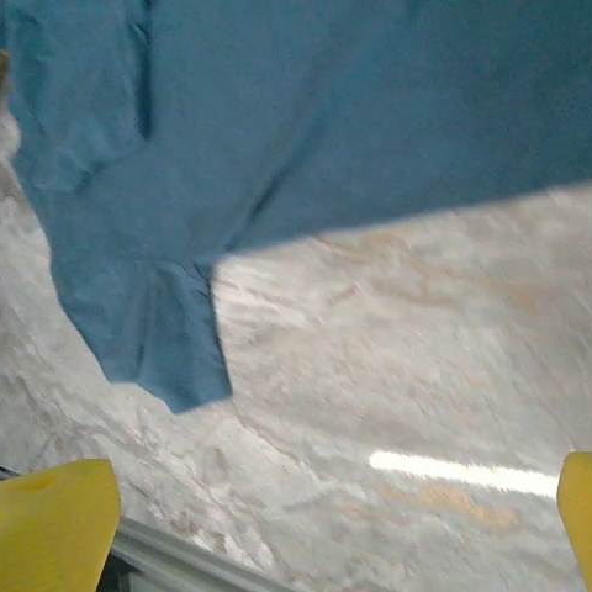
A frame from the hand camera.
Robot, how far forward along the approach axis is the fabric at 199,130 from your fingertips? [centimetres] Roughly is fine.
29

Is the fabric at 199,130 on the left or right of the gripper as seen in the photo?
left

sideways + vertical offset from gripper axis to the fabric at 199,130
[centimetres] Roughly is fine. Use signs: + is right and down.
(-9, -3)

